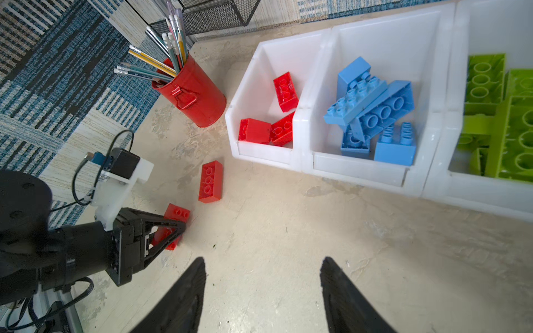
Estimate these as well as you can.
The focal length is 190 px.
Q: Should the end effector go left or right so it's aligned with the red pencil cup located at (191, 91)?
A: left
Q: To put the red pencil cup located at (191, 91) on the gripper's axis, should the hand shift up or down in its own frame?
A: up
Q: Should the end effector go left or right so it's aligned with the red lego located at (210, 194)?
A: left
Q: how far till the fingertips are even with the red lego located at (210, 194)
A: 19.7 centimetres
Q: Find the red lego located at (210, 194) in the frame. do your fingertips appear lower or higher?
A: lower
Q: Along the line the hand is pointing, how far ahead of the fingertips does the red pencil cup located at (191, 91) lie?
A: 31.0 centimetres
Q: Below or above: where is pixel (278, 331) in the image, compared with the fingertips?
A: below
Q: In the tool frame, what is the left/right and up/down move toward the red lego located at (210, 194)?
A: 8.6 centimetres left and 9.6 centimetres down
